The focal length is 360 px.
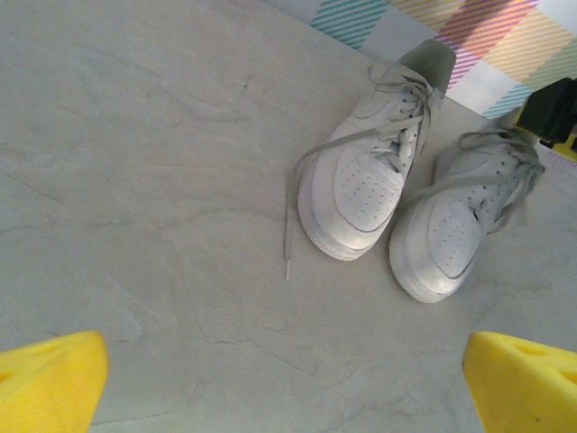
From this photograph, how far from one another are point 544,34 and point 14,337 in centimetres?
71.0

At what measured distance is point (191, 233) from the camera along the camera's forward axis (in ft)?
0.989

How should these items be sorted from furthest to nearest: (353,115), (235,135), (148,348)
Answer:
1. (353,115)
2. (235,135)
3. (148,348)

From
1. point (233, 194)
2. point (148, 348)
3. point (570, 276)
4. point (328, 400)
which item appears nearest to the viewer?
point (148, 348)

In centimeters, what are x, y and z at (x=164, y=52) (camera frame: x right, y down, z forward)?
(-12.9, -18.0, 38.3)

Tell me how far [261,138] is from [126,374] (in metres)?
0.256

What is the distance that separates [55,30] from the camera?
0.337m

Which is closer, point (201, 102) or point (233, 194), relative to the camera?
point (233, 194)

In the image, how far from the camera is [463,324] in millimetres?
385

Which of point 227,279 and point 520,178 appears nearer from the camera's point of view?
point 227,279

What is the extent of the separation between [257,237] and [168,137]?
0.418 ft

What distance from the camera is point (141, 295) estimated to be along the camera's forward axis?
262 mm

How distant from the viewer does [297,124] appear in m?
0.420

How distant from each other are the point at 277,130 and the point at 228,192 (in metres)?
0.109

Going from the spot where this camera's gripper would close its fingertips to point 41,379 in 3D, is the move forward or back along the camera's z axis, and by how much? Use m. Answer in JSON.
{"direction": "back", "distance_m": 0.022}

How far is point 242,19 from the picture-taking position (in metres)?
0.469

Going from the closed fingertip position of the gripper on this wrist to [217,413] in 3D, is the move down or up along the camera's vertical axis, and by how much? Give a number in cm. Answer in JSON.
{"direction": "down", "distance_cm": 10.3}

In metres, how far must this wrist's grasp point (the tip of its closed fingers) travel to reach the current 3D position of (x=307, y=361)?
0.218

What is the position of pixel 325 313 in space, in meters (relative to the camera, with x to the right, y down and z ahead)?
(0.039, 0.087, 0.320)

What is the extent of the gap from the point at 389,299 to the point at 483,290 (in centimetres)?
15.1

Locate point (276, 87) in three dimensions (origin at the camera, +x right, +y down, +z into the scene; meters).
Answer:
(-0.009, -0.160, 0.434)

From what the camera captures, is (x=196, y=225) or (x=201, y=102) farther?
(x=201, y=102)

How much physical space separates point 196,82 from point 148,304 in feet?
0.798

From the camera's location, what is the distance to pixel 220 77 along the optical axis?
1.319 feet

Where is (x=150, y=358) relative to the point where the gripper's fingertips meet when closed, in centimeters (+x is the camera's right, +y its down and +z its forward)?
(-9.4, 6.3, 15.3)

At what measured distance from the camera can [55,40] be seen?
33.2cm

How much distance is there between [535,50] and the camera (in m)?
0.533
